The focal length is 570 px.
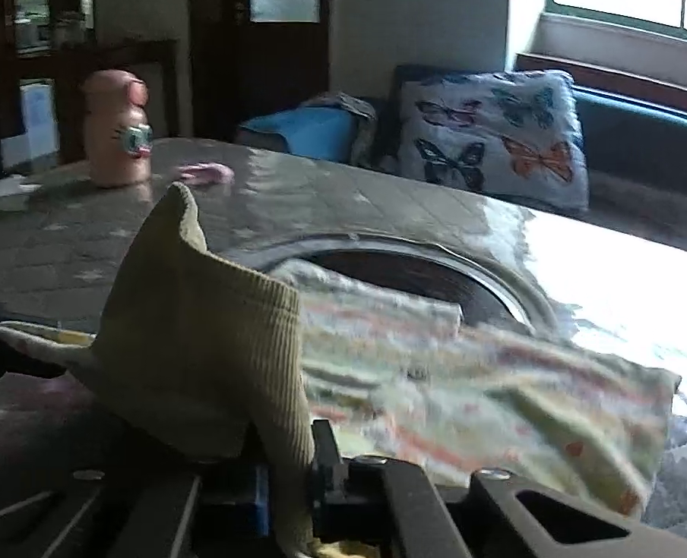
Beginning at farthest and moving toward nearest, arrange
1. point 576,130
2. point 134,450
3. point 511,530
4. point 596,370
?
point 576,130 → point 596,370 → point 134,450 → point 511,530

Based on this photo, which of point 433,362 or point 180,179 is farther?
point 180,179

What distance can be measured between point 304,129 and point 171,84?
5.023 feet

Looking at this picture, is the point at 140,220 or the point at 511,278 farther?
the point at 140,220

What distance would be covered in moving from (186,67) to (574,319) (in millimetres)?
2785

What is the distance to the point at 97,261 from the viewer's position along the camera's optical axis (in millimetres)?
500

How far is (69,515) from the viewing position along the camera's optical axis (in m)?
0.069

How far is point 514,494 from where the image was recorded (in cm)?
8.1

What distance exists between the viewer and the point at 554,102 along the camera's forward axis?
1697mm

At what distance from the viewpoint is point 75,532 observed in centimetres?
6.7

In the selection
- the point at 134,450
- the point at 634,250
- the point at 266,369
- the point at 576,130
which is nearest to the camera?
the point at 266,369

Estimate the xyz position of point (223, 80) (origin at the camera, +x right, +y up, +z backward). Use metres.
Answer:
(-0.644, 1.103, -2.946)

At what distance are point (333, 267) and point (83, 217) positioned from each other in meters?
0.311

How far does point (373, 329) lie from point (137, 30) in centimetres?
307.5

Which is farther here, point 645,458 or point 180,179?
point 180,179

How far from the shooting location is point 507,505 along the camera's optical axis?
0.077 meters

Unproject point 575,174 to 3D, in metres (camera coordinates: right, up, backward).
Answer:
(0.741, 0.333, -1.669)

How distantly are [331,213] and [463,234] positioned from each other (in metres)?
0.151

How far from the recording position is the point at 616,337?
425 mm

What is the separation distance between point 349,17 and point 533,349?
2211 millimetres

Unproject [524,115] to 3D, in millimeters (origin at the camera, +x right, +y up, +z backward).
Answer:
(591, 525, -1710)

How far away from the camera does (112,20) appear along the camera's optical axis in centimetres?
290.4

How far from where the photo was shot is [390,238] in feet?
1.916
